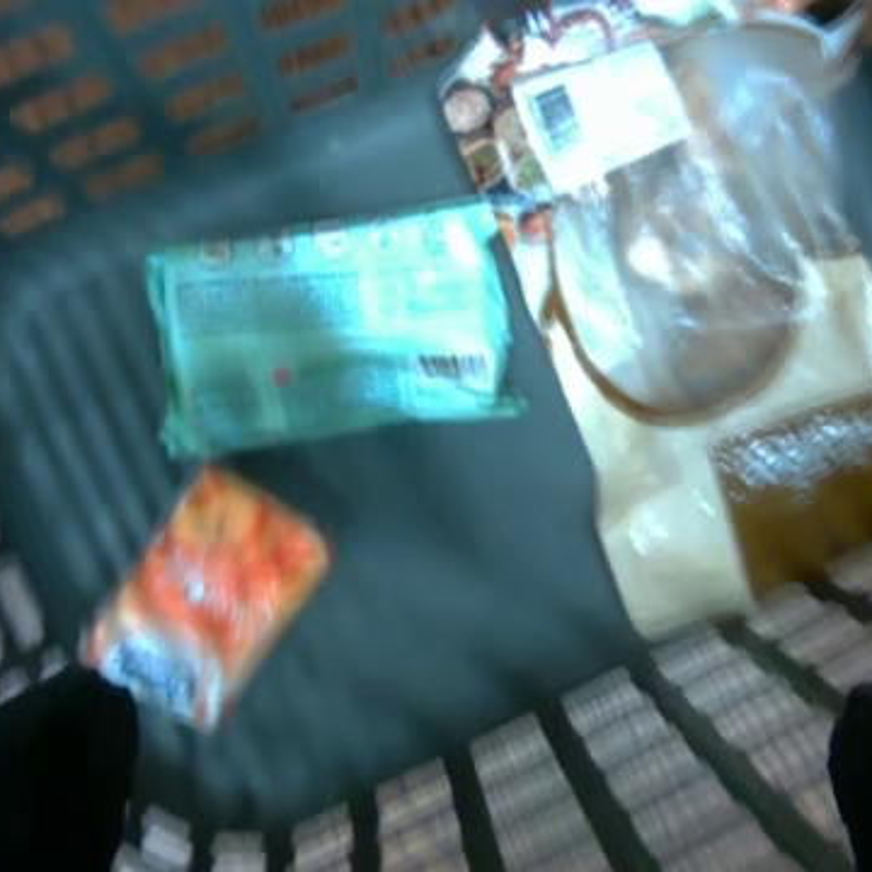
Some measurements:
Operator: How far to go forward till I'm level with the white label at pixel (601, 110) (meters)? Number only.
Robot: 0.220
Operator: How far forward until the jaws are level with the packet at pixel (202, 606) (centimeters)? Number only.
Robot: 13.7
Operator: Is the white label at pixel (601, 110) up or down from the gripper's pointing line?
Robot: up
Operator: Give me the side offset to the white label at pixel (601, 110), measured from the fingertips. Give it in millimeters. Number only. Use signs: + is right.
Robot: +43
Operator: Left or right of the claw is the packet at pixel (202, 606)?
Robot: left
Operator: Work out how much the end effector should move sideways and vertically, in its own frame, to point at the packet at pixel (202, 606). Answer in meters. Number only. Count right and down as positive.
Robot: [-0.090, +0.091]
